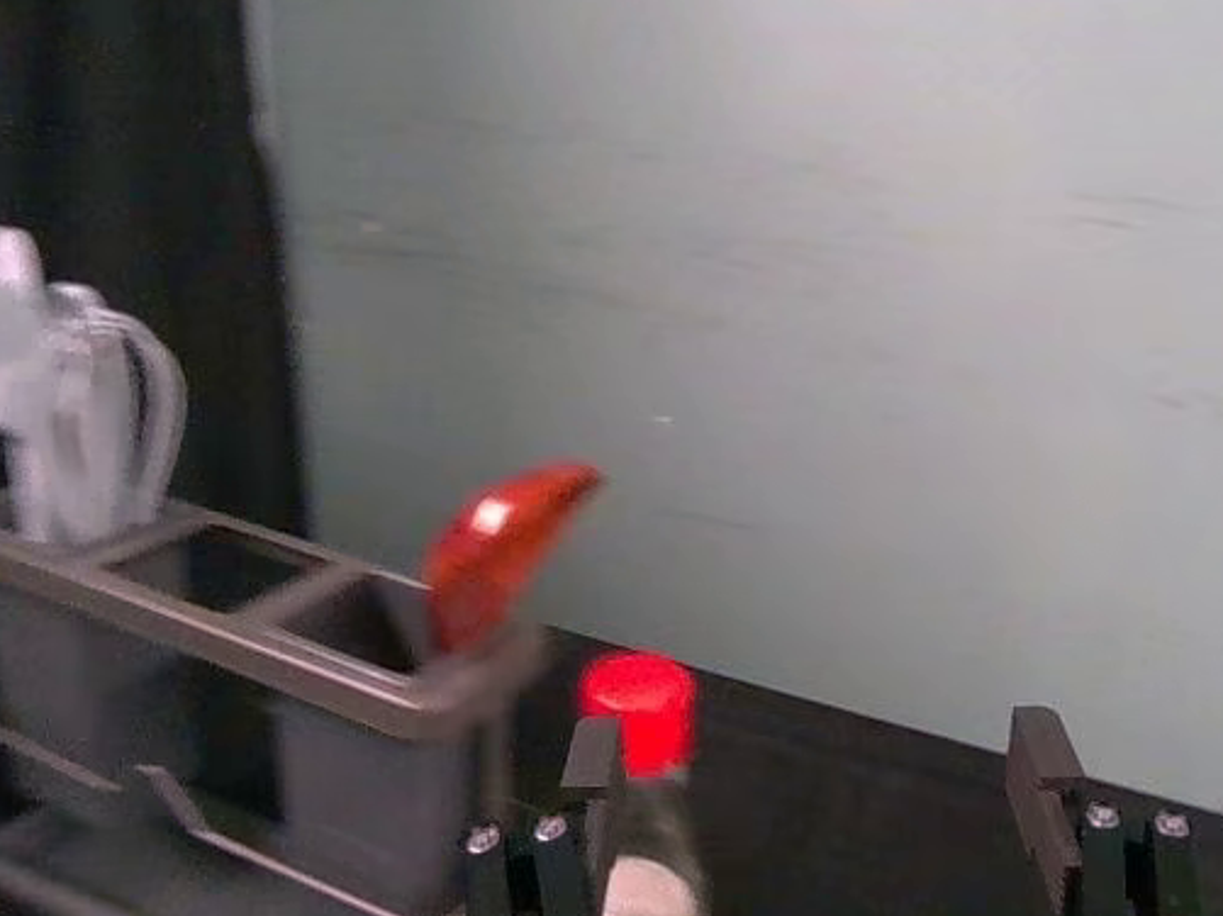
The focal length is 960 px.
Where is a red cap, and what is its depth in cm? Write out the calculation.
Location: (641, 690)
Opposite edges: (637, 654), (637, 775)
Size in the image = 775 - 654 = 121 px
Actual size ≈ 3.3 cm
Depth = focal length * actual size / size in the image = 960 * 3.3 / 121 = 26.2 cm
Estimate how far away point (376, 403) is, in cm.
100.6
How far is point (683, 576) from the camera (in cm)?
93.4
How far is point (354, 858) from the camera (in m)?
0.307
